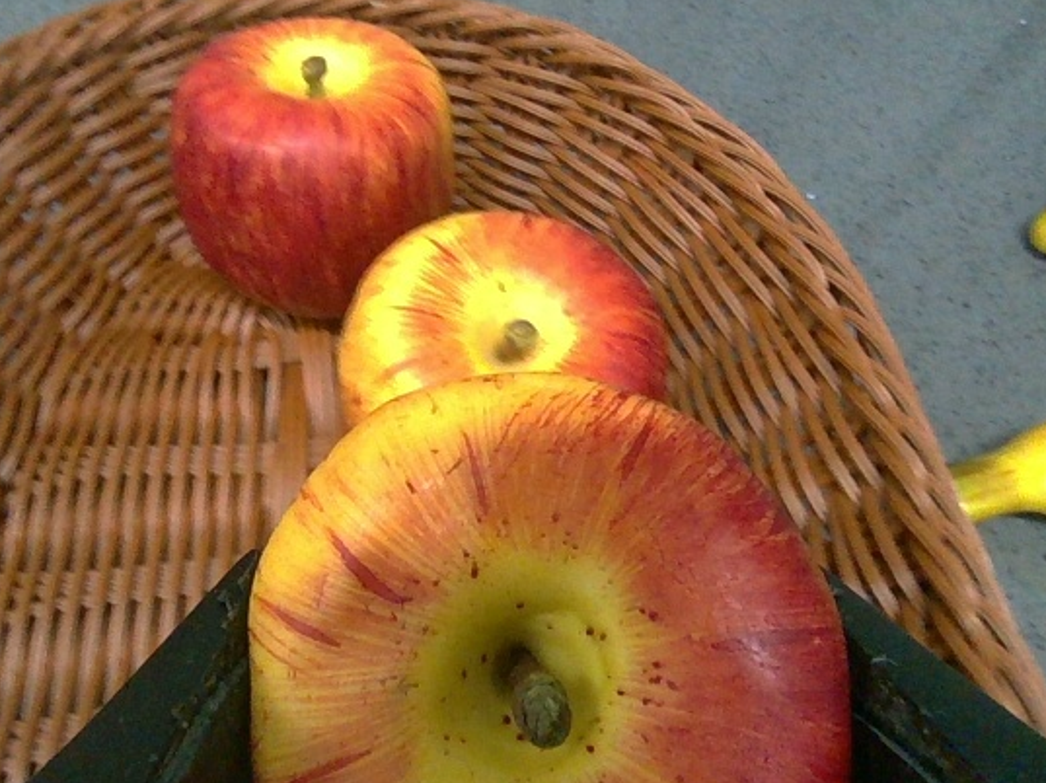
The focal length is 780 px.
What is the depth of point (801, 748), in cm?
6.8
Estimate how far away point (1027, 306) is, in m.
0.28
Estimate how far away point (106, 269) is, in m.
0.22
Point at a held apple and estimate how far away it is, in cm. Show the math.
Pixel: (552, 628)
Edges: (250, 613), (834, 613)
Apparent size = 834 - 250 = 584 px
Real size: about 5.6 cm
Distance = focal length * real size / apparent size = 780 * 5.6 / 584 = 7.5 cm
